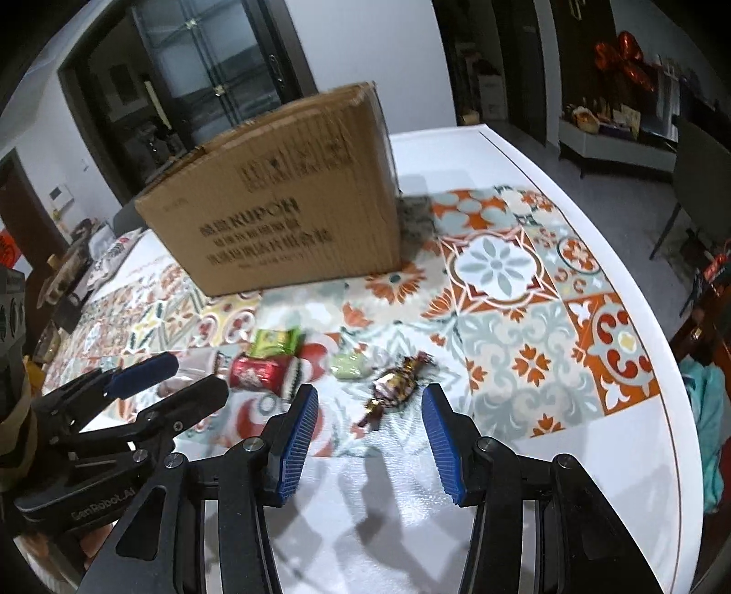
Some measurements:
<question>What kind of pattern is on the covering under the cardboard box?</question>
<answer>Floral, tile-like squares</answer>
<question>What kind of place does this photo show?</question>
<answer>It shows a room inside a home, with a table in the foreground.</answer>
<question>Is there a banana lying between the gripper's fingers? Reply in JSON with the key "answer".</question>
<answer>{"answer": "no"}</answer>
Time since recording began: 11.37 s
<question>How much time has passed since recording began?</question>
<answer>11.37 s</answer>
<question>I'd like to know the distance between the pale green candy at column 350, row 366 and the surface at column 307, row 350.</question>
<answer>4.8 centimeters</answer>
